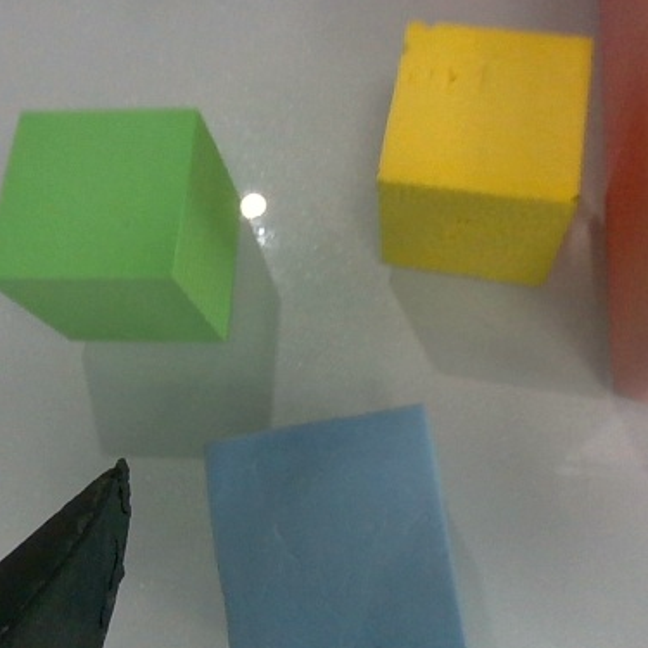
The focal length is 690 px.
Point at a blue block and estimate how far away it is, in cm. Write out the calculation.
Position in the image: (327, 517)
Edges: (218, 565), (445, 528)
Apparent size = sqrt((445 - 218)^2 + (565 - 528)^2) = 230 px
Physical size ≈ 5.7 cm
Distance = focal length * physical size / apparent size = 690 * 5.7 / 230 = 17.1 cm
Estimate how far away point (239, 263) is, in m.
0.272
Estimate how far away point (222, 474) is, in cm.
17.8
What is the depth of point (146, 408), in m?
0.255
